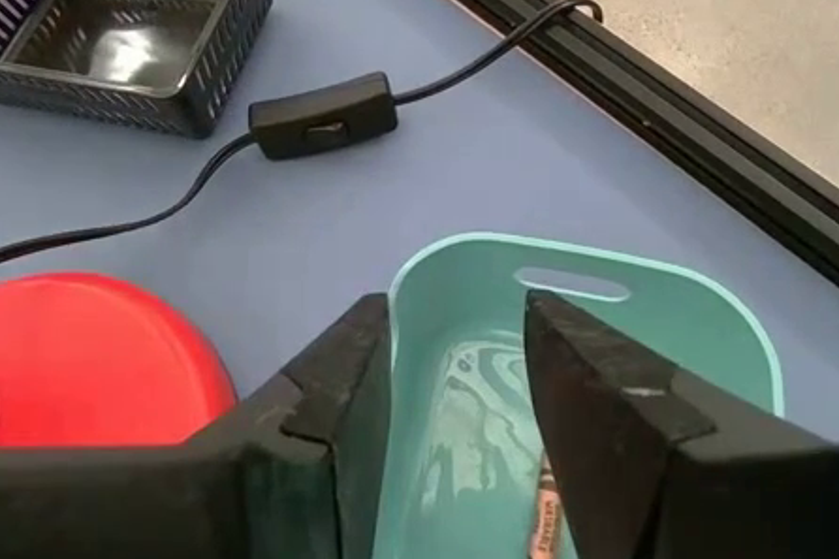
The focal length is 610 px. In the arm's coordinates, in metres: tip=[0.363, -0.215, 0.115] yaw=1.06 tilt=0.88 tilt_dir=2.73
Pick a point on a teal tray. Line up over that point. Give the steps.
Teal tray: at (463, 454)
Where the gripper would land: (470, 445)
Offset right in the picture ≈ -0.003 m
Offset up in the picture ≈ -0.003 m
Picture right, in the arm's axes = (cos(yaw), sin(yaw)) = (cos(1.06), sin(1.06)) = (0.489, 0.872)
Picture up, in the arm's axes = (-sin(yaw), cos(yaw)) = (-0.872, 0.489)
Move = offset right × picture right + offset up × picture up = -0.003 × (0.489, 0.872) + (-0.003) × (-0.872, 0.489) = (0.001, -0.004) m
New position = tip + move = (0.363, -0.215) + (0.001, -0.004) = (0.364, -0.219) m
Length of the move = √(0.001² + (-0.004)²) = 0.004 m
Already lined up (within 0.02 m)? 0.004 < 0.02, so yes
